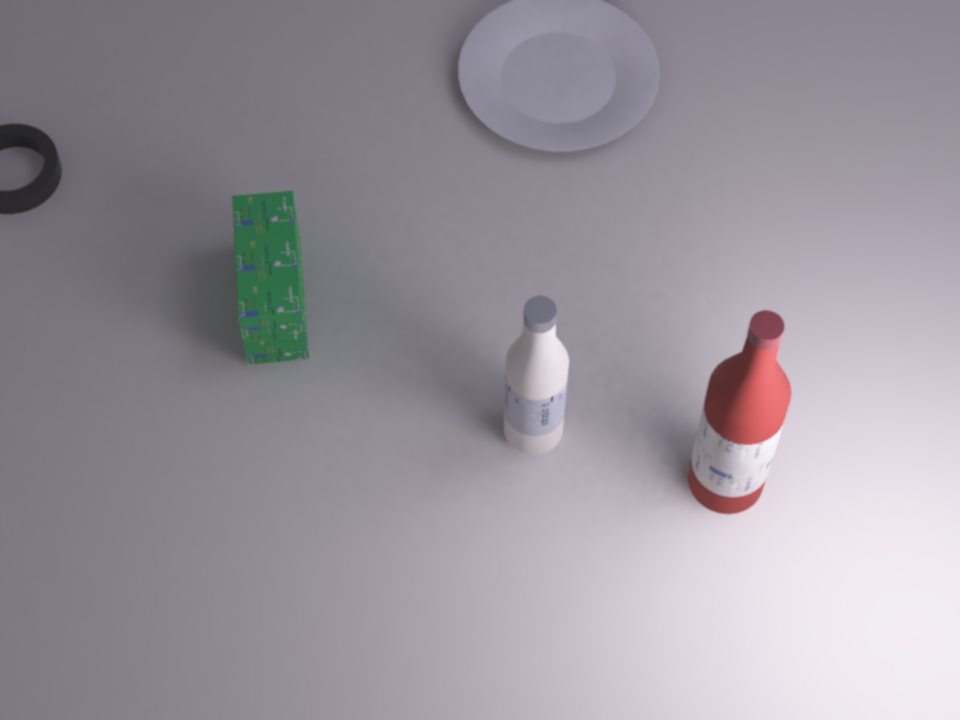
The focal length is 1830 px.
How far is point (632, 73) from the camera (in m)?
2.077
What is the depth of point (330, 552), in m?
1.794
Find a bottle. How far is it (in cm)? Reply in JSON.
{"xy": [741, 421], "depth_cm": 165.2}
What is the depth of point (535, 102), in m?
2.064
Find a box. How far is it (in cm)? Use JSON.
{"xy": [269, 277], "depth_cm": 184.2}
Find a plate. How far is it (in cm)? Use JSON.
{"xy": [559, 73], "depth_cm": 208.5}
